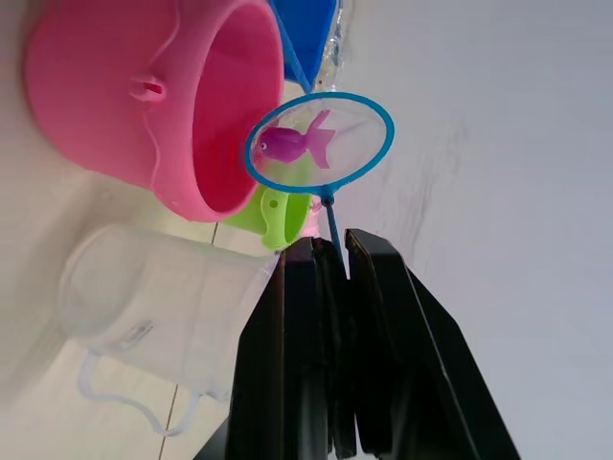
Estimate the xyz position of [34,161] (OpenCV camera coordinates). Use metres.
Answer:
(-0.139, -0.033, 0.190)

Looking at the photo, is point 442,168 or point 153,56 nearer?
point 153,56

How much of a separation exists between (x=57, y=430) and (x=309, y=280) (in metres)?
0.293

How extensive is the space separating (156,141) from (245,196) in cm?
7.0

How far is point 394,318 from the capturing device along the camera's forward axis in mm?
62

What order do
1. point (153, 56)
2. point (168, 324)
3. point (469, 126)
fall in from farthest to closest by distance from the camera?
point (469, 126) > point (168, 324) > point (153, 56)

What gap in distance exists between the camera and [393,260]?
7.2cm

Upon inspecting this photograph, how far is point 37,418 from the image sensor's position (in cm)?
24.3

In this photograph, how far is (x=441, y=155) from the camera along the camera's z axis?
72.1 cm

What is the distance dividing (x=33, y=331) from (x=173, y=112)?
172mm

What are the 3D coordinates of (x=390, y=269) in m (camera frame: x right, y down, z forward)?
(0.015, 0.008, 0.070)

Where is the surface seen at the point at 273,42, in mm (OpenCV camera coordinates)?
(-19, -105, 213)

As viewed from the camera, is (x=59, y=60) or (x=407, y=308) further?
(x=59, y=60)

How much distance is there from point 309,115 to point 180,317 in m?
0.142

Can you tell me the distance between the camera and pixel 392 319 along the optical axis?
2.44 inches

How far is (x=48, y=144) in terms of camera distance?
19.6 centimetres

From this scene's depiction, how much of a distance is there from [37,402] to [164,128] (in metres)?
0.212

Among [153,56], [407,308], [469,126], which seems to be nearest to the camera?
[407,308]

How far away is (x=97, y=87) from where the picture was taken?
0.521 feet

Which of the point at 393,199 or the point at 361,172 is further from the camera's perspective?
the point at 393,199

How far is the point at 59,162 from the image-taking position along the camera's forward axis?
0.208 metres

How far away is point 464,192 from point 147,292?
0.633m

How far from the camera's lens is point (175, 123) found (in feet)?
0.499
